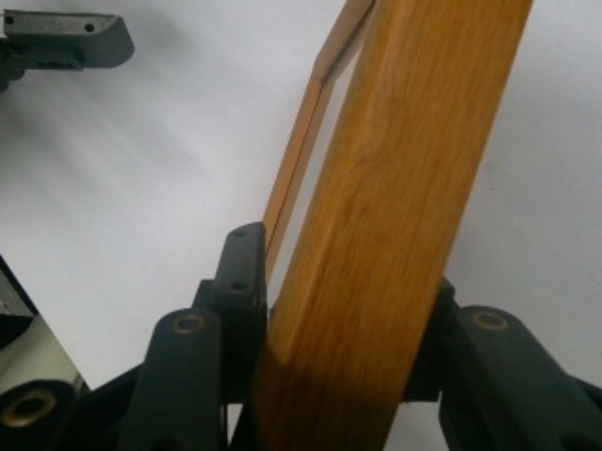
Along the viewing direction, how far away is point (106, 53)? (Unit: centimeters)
15.6 cm
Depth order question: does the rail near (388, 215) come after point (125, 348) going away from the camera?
no
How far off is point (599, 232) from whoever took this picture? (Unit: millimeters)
152 mm
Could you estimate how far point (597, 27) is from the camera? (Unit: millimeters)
159 mm
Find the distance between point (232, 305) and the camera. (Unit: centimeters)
7.7 cm
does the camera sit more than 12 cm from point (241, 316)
no
